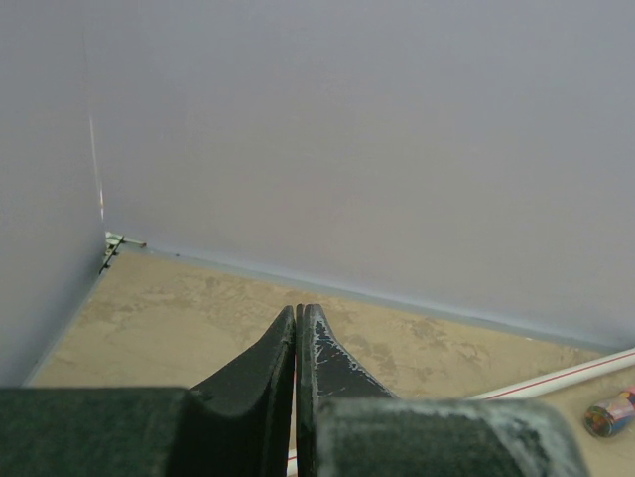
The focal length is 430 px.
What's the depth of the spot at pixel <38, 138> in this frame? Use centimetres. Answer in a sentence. Seen from the camera, the spot at pixel <38, 138> lies at a depth of 46.0 centimetres.
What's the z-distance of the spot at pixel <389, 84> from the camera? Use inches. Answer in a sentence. The camera is separated from the spot at pixel <389, 84> by 19.4 inches.
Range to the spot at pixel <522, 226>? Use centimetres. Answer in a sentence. Relative to the camera, the spot at pixel <522, 226> sits at a depth of 60.2 centimetres.
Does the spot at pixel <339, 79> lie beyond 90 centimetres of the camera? No
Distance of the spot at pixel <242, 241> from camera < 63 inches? Yes
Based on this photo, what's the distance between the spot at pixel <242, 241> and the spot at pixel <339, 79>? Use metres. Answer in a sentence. The distance from the spot at pixel <242, 241> to the spot at pixel <339, 79> is 0.294 metres.
